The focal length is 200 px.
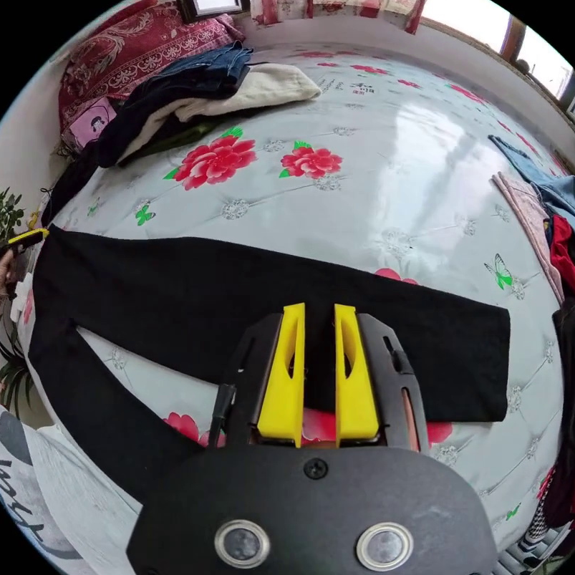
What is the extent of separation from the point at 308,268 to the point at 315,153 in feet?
0.67

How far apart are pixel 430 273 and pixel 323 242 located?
12.7cm

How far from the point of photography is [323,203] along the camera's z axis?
0.24 m

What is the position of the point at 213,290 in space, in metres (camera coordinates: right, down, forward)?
(-0.081, 0.002, 0.211)

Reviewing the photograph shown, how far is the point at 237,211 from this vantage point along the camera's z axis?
9.91 inches

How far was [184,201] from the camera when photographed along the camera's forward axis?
10.97 inches

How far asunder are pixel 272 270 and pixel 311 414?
0.481 feet

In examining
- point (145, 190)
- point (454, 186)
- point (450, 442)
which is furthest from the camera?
point (145, 190)

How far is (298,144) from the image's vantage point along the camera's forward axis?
291 millimetres

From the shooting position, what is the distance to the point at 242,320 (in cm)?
19.5

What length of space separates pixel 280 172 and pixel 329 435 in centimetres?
32.7

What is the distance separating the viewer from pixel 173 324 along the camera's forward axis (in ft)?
0.67

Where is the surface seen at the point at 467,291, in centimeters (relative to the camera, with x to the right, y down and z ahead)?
(20.8, -0.2, 17.6)

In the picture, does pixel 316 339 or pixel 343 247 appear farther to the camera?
pixel 343 247

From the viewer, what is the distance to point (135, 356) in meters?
0.20

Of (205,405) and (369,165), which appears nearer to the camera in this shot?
(205,405)

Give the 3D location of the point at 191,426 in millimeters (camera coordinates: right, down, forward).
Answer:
(-106, 142, 168)

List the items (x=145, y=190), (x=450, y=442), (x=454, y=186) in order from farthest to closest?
(x=145, y=190)
(x=454, y=186)
(x=450, y=442)

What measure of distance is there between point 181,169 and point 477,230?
496mm

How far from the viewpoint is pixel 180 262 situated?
0.23 meters

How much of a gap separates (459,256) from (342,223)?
6.09 inches

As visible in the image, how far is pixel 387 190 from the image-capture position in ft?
0.78

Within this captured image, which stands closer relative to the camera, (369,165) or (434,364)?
(434,364)
